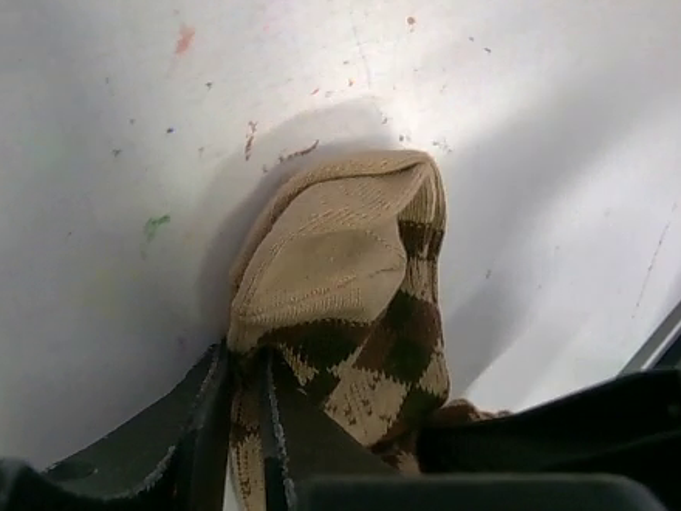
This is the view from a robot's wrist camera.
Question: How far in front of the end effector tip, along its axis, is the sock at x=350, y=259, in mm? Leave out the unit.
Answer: 18

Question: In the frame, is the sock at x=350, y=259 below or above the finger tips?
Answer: above

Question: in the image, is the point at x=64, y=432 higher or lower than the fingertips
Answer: lower

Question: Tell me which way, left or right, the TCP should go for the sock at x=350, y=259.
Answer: right

